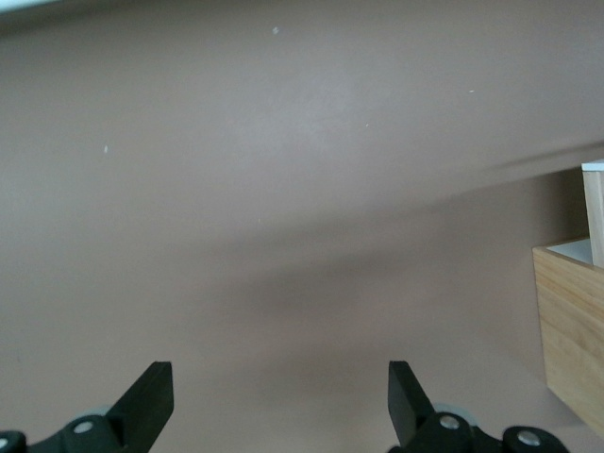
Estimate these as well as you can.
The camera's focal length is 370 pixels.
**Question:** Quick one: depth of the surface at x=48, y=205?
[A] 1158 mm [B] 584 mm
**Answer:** B

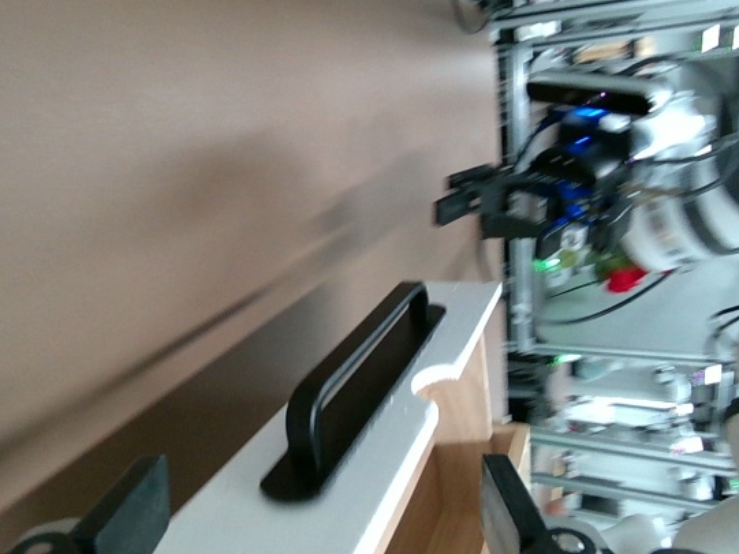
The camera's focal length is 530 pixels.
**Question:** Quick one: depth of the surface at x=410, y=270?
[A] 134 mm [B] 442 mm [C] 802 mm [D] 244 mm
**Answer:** C

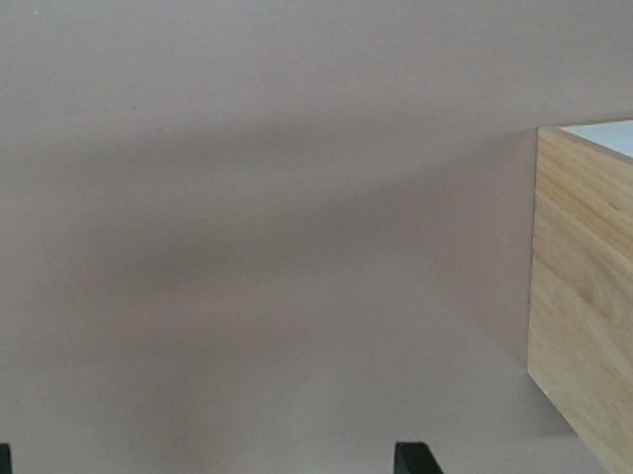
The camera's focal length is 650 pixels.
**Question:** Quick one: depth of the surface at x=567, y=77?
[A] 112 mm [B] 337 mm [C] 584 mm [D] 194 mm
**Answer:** C

